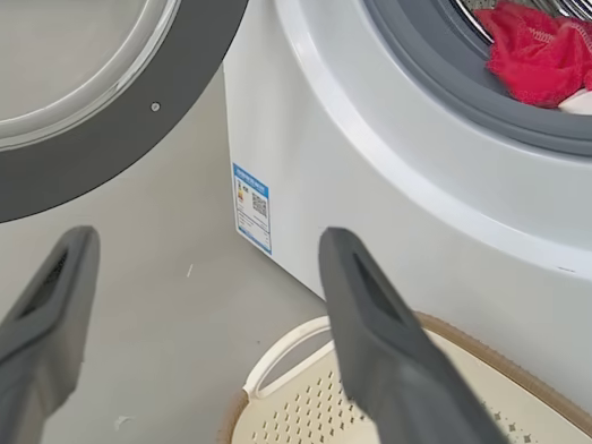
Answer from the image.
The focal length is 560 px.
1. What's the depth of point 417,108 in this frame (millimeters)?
The depth of point 417,108 is 474 mm.
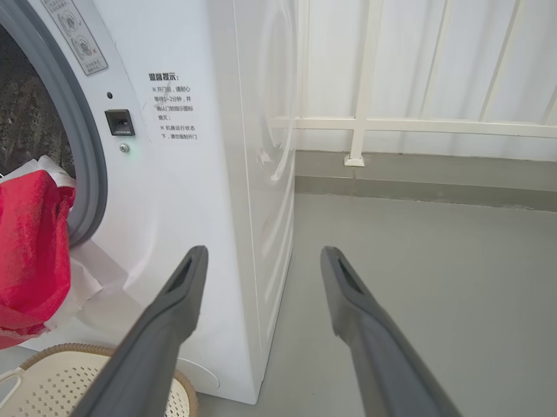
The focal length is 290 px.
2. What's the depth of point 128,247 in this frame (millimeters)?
The depth of point 128,247 is 324 mm.
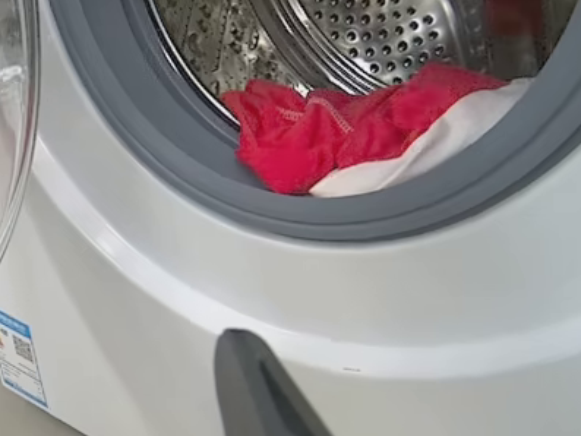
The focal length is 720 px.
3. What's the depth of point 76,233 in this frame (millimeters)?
The depth of point 76,233 is 546 mm.
